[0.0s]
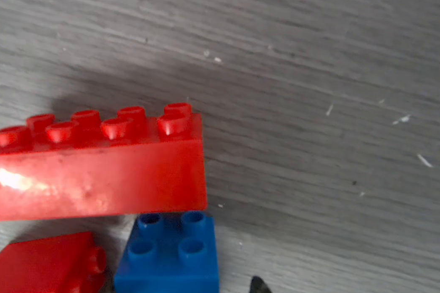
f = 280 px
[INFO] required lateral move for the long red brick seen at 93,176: Left
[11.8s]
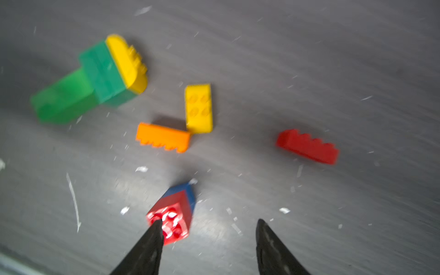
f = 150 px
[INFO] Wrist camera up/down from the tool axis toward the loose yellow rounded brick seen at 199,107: Up
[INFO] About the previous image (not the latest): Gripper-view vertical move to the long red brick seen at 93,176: Up
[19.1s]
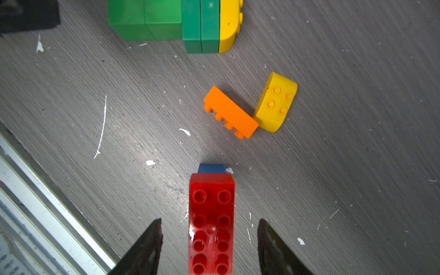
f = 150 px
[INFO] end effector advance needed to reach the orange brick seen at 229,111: 4 in
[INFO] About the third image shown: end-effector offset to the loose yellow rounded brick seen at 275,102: 3 in to the right; 2 in up; 4 in forward
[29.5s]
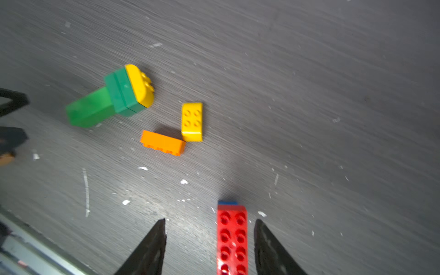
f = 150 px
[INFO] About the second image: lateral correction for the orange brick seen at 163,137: Left
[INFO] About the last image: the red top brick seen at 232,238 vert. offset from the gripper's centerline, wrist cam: 3 in down
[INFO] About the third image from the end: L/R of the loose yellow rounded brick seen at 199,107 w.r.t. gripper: Left
